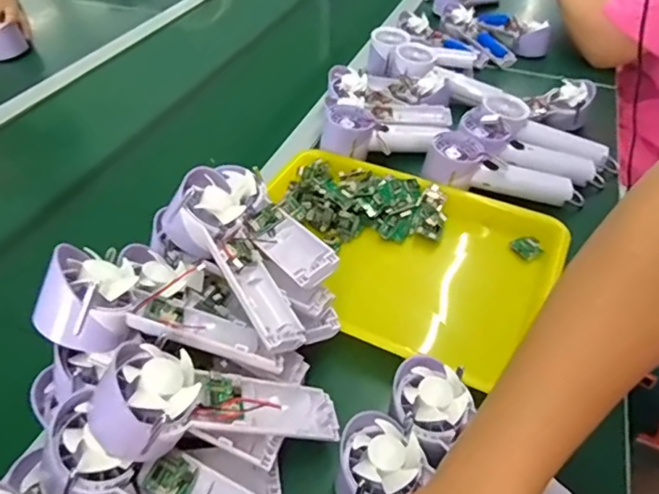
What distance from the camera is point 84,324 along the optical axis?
13.57 inches

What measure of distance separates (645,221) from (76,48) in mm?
1274

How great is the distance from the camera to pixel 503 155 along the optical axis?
2.133ft

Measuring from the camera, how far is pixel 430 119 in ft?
2.327

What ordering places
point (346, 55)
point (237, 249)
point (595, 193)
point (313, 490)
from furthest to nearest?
point (346, 55) → point (595, 193) → point (237, 249) → point (313, 490)

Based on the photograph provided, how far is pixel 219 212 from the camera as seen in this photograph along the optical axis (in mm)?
446

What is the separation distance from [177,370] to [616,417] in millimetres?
339

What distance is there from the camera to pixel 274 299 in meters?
0.430

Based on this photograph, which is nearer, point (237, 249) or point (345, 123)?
point (237, 249)

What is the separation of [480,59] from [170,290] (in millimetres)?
686

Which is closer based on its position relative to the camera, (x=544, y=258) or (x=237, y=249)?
(x=237, y=249)

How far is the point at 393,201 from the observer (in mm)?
588

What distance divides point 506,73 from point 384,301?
0.545 meters

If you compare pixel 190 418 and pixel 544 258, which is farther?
pixel 544 258

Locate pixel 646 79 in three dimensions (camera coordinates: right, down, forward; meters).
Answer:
(0.553, -0.293, 0.922)

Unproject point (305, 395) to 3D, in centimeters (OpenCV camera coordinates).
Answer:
(-1.9, 11.4, 40.6)

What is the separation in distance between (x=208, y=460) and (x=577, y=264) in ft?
0.922

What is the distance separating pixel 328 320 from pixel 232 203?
13.3 cm

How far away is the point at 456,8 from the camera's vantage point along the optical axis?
0.958 meters

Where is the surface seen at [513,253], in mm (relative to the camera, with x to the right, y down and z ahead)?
(199, 7, 573)

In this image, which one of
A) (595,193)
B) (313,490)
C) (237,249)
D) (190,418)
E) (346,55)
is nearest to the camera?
(190,418)

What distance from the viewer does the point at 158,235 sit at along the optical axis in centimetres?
45.8

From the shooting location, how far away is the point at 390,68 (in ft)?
2.757
